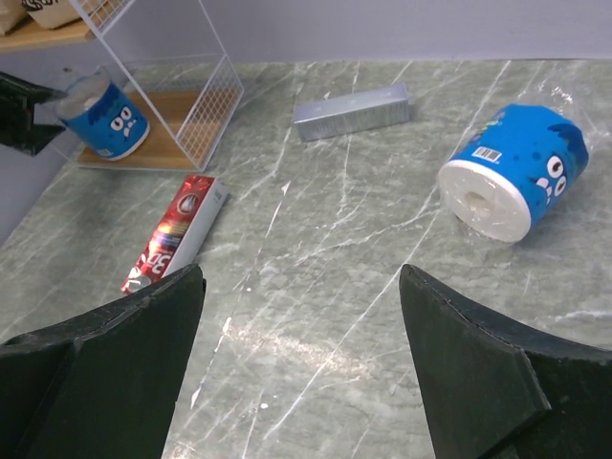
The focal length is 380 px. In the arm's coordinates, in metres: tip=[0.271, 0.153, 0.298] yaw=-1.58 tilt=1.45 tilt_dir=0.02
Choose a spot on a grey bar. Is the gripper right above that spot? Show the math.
Grey bar: pixel (381, 107)
Spot straight below the gripper: (389, 393)
Error right in the picture ~ 0.032 m, after correcting for the viewing angle (in raw pixels, the point is left of the landing spot)
Error up in the picture ~ 0.372 m
Picture right, in the arm's axes = (cos(yaw), sin(yaw)) = (cos(-1.58), sin(-1.58)) = (-0.009, -1.000)
Picture up, in the arm's axes = (-sin(yaw), cos(yaw)) = (1.000, -0.009)
Move = error right * picture right + error up * picture up = 0.032 * (-0.009, -1.000) + 0.372 * (1.000, -0.009) = (0.372, -0.035) m
New position = tip + move = (0.271, 0.153) + (0.372, -0.035) = (0.643, 0.118) m
Length of the move = sqrt(0.372**2 + (-0.035)**2) = 0.374 m
Lined up (within 0.02 m)? 0.374 >= 0.02, so no
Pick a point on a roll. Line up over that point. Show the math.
Roll: pixel (514, 169)
Spot straight below the gripper: (389, 393)
Error right in the picture ~ 0.149 m
Error up in the picture ~ 0.175 m
Picture right, in the arm's axes = (cos(yaw), sin(yaw)) = (cos(-1.58), sin(-1.58)) = (-0.009, -1.000)
Picture up, in the arm's axes = (-sin(yaw), cos(yaw)) = (1.000, -0.009)
Move = error right * picture right + error up * picture up = 0.149 * (-0.009, -1.000) + 0.175 * (1.000, -0.009) = (0.174, -0.151) m
New position = tip + move = (0.271, 0.153) + (0.174, -0.151) = (0.445, 0.002) m
Length of the move = sqrt(0.174**2 + (-0.151)**2) = 0.230 m
Lined up to begin with (within 0.02 m)? 0.230 >= 0.02, so no
